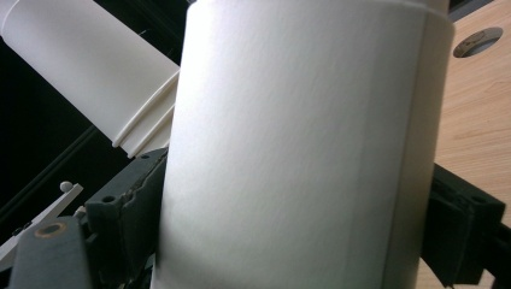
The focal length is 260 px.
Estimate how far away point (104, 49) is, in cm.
18.3
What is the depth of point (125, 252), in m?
0.064
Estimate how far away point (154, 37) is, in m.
1.519
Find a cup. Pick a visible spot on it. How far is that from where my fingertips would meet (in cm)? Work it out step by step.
Where the fingertips would meet: at (275, 159), depth ~ 11.2 cm
Cup: at (301, 149), depth ~ 5.2 cm
Forward = object depth - fingertip depth = 5.2 - 11.2 = -6.0 cm
Right of the fingertips ~ 0.0 cm
Down from the fingertips ~ -0.5 cm
Straight-line distance = sqrt(forward**2 + right**2 + down**2) = sqrt((-6.0)**2 + 0.0**2 + (-0.5)**2) = 6.0 cm
